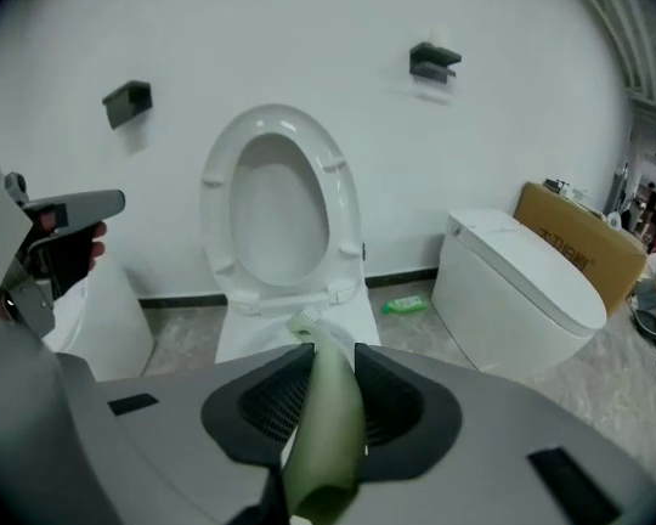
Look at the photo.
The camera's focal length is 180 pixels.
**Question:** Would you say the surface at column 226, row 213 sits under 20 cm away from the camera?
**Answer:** No

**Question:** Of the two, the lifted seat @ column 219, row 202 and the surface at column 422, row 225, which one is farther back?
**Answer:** The surface at column 422, row 225

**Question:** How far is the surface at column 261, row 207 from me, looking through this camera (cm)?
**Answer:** 38.9 cm

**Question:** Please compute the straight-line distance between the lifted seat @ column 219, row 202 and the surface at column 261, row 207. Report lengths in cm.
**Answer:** 9.3 cm

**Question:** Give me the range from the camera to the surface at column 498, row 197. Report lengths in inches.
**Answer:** 29.6 in

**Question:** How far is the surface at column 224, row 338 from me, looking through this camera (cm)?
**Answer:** 38.9 cm

